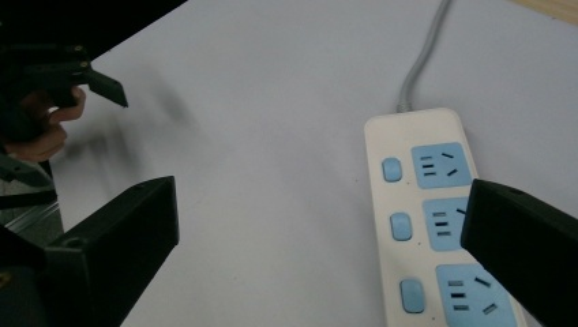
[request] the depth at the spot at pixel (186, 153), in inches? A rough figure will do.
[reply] 12 inches.
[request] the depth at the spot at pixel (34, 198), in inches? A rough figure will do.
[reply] 50 inches.
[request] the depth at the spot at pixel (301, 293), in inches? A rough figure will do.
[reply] 9 inches.
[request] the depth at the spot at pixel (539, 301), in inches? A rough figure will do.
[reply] 3 inches.
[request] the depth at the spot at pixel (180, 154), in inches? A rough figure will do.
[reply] 12 inches.
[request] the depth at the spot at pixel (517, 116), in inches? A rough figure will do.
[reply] 9 inches.
